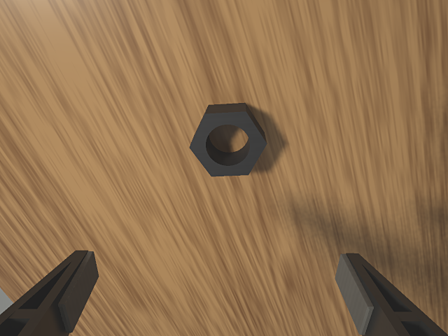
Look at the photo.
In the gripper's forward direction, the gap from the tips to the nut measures 7.9 cm.
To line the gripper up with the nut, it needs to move 0.3 cm right.
